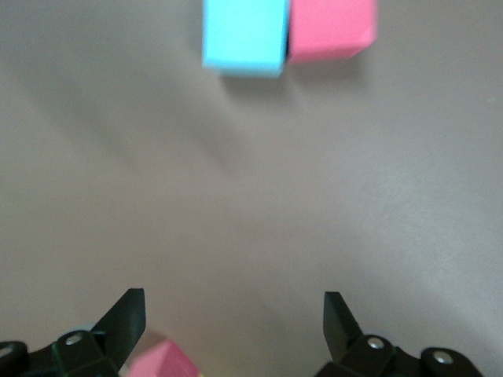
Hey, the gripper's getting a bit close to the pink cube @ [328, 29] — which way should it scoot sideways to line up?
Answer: Right.
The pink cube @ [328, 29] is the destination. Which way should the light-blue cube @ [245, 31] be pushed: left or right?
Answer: Right.
